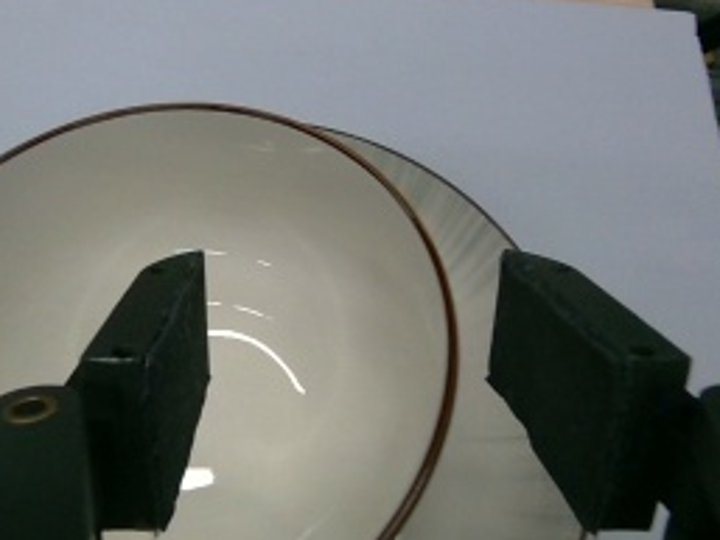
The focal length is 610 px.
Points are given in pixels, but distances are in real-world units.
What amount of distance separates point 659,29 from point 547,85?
0.064 metres

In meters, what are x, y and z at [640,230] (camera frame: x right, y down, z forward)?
(0.093, -0.013, 0.214)

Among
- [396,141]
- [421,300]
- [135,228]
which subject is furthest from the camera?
[396,141]

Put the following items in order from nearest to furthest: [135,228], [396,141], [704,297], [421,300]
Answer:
[421,300], [135,228], [704,297], [396,141]

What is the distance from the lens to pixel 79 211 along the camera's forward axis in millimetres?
142

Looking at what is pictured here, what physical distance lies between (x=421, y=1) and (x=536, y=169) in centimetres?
10.6

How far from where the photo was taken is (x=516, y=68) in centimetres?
25.6

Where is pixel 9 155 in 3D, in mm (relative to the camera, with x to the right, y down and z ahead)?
(-78, -26, 128)

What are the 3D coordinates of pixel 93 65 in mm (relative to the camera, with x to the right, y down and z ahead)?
(-114, -88, 249)

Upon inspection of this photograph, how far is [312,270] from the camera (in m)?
0.157

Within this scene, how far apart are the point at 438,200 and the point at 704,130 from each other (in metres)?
0.124

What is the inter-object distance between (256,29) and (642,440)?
24.3 cm

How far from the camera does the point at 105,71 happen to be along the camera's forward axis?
247 millimetres

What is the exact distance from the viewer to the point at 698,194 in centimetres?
22.4

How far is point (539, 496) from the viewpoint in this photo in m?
0.155

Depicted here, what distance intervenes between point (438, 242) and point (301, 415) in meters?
0.065

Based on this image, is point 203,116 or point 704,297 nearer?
point 203,116

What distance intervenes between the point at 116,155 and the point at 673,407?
0.122 m

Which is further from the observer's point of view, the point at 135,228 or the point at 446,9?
the point at 446,9

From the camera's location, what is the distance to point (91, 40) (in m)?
0.258

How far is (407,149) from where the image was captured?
230 mm

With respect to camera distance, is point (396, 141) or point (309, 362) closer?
point (309, 362)

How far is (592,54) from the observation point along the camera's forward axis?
0.859 feet
